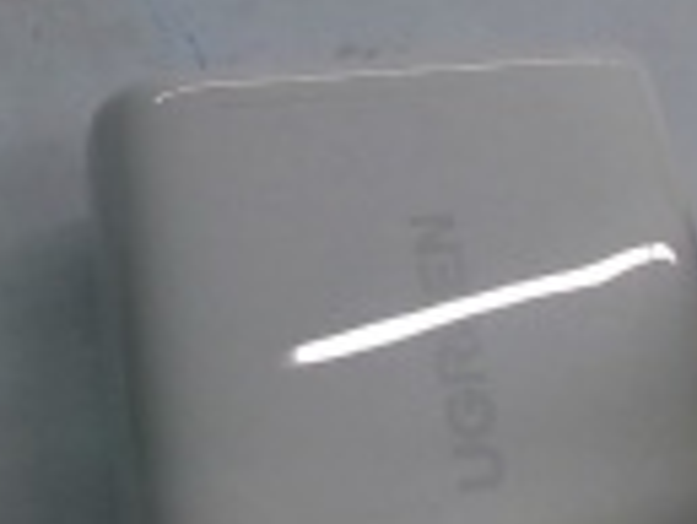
distance camera to the white plug-in charger located at (434, 407) (cm)	8.3
depth of pixel (159, 240) (cm)	8.4
lens-to-pixel (251, 515) distance (cm)	7.8
pixel (153, 18) z distance from camera (cm)	12.1
